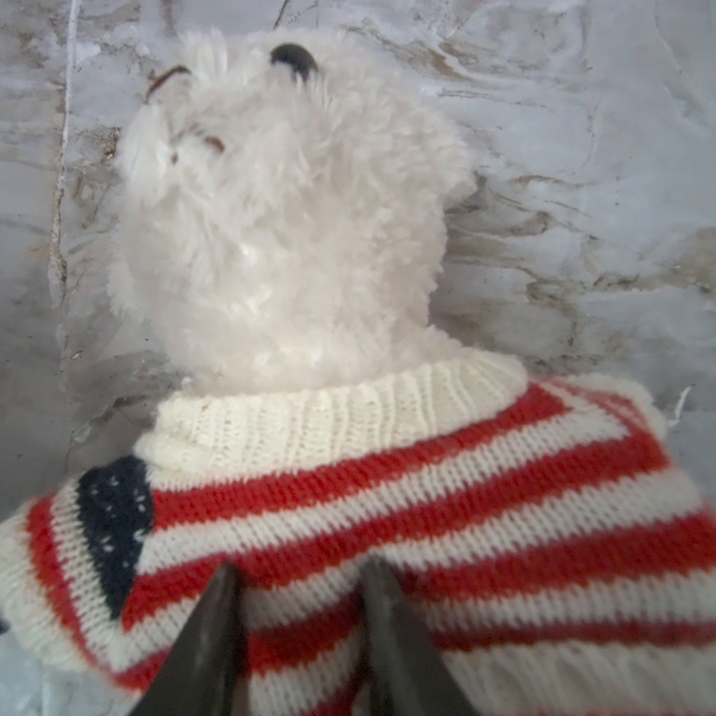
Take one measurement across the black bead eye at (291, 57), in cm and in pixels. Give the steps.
Actual size ≈ 1.5 cm
Edges: (274, 48), (316, 70)
Size in the image = √((316 - 274)² + (70 - 48)²) = 47 px
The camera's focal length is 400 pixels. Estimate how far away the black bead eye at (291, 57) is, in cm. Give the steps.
Depth = focal length × actual size / size in the image = 400 × 1.5 / 47 = 12.8 cm
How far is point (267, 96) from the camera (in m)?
0.115
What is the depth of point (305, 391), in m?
0.102
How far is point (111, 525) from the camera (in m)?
0.103
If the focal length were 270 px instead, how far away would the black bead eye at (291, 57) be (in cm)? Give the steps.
Depth = focal length × actual size / size in the image = 270 × 1.5 / 47 = 8.6 cm
